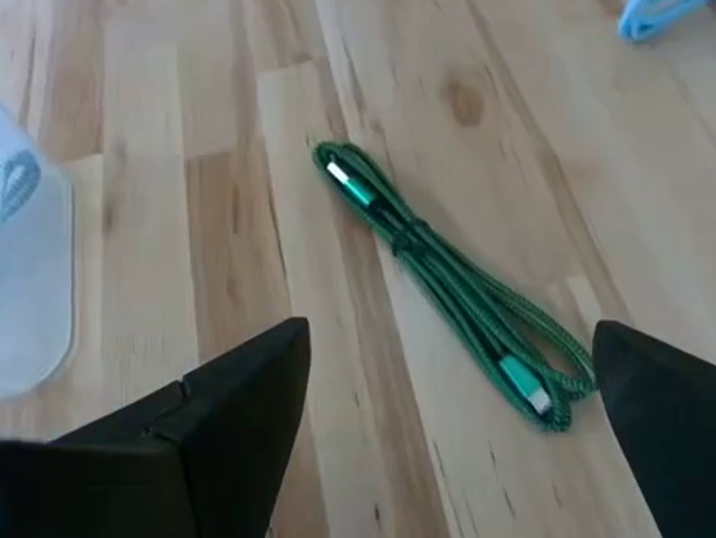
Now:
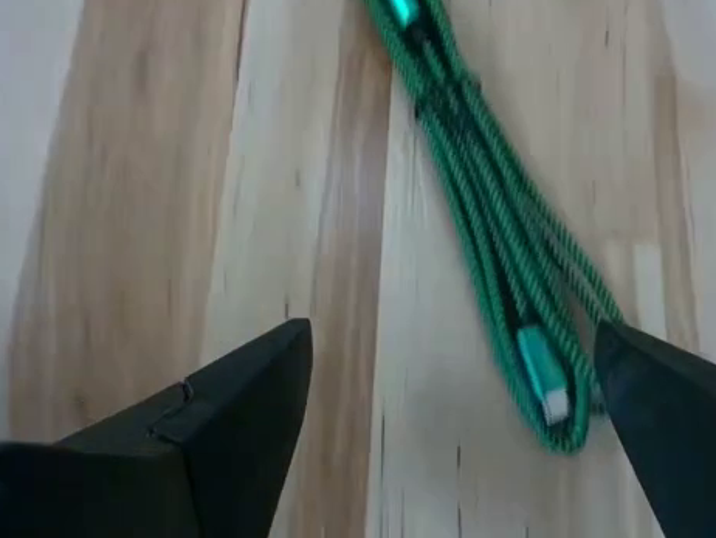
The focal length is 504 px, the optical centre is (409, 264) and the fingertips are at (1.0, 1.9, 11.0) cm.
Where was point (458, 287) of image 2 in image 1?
[458, 350]
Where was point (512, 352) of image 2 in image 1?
[500, 375]
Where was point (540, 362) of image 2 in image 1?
[519, 376]
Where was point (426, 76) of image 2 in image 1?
[392, 230]
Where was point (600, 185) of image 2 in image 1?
[529, 249]
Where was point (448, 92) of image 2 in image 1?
[408, 235]
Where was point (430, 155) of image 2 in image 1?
[411, 275]
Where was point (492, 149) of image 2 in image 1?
[447, 259]
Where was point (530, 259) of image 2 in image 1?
[492, 316]
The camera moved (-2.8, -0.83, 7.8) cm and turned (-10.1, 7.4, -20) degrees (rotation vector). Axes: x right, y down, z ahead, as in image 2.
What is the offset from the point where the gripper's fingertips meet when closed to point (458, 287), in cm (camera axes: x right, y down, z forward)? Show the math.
Match in image 1: (458, 350)
Lens distortion: small
With the camera's turn undone = (458, 350) rotated by (10.1, -7.4, 20) degrees = (377, 262)
Parallax in x = 377 - 458 = -81 px
Pixels from centre = 377 - 409 = -32 px
Depth = (focal length × move right - pixels from centre × move ahead) / parallax = (504 × (-2.8) - (-32) × 7.8) / (-81) = (-1411.2 - (-249.6)) / (-81) = -1161.6 / (-81) = 14.3 cm
Right of the camera = (x - centre x) × depth / focal length = (458 - 409) × 14.3 / 504 = 1.4 cm
Down from the camera = (y - centre y) × depth / focal length = (287 - 264) × 14.3 / 504 = 0.7 cm
From the fingertips = (right, down, depth) - fingertips = (1.4, 0.7, 14.3) - (1.0, 1.9, 11.0) = (0.4, -1.2, 3.3) cm
Is that point where the fingertips would close? no
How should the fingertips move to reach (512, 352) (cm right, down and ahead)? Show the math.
Match in image 1: (500, 375)
Lens distortion: small
With the camera's turn undone = (500, 375) rotated by (10.1, -7.4, 20) degrees = (407, 298)
Parallax in x = 407 - 512 = -105 px
Pixels from centre = 407 - 409 = -2 px
Depth = (focal length × move right - pixels from centre × move ahead) / parallax = (504 × (-2.8) - (-2) × 7.8) / (-105) = (-1411.2 - (-15.6)) / (-105) = -1395.6 / (-105) = 13.3 cm
Right of the camera = (x - centre x) × depth / focal length = (512 - 409) × 13.3 / 504 = 2.7 cm
Down from the camera = (y - centre y) × depth / focal length = (352 - 264) × 13.3 / 504 = 2.3 cm
From the fingertips = (right, down, depth) - fingertips = (2.7, 2.3, 13.3) - (1.0, 1.9, 11.0) = (1.7, 0.4, 2.3) cm
Is that point where the fingertips would close? no
